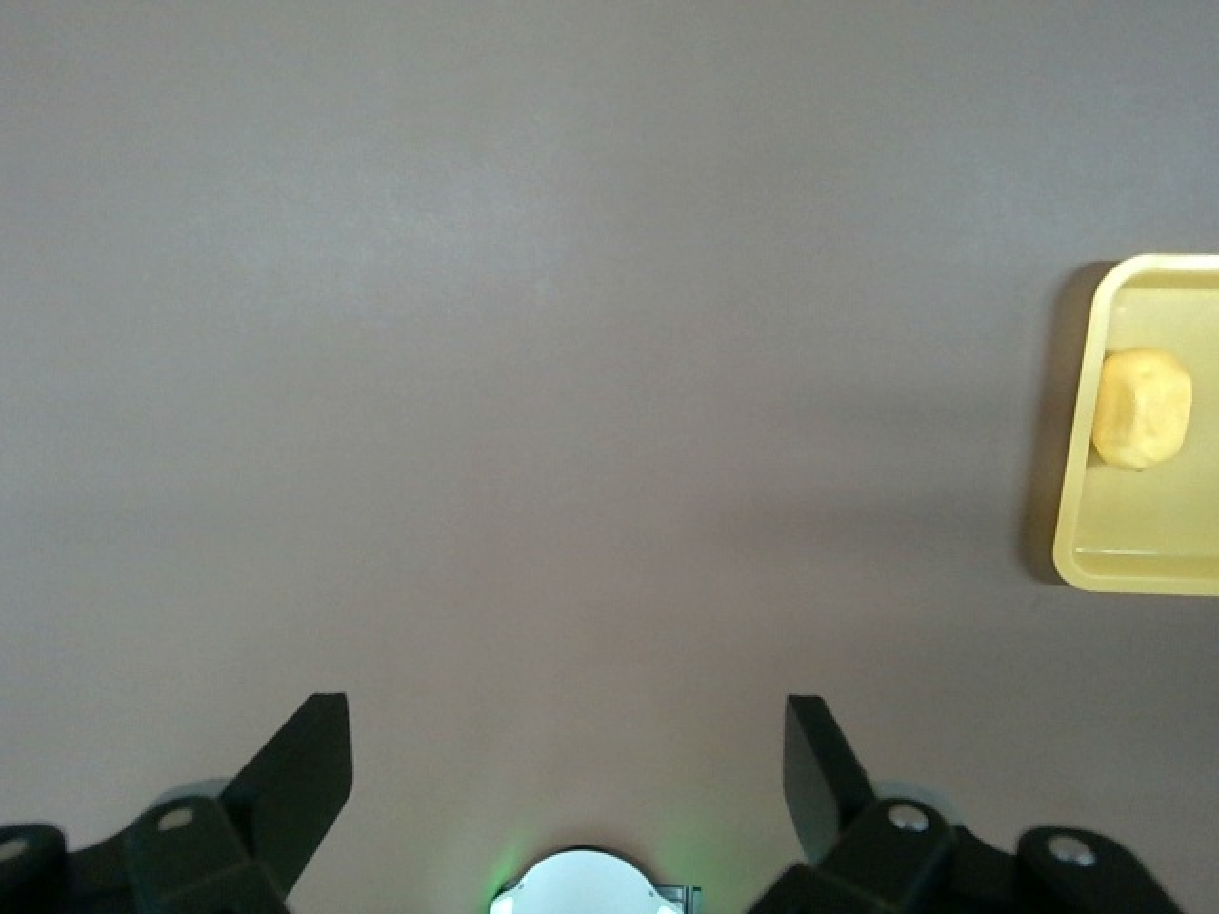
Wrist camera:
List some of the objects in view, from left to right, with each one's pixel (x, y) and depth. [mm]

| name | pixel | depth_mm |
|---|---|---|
| yellow potato | [1145, 395] | 529 |
| yellow plastic tray | [1155, 532] | 592 |

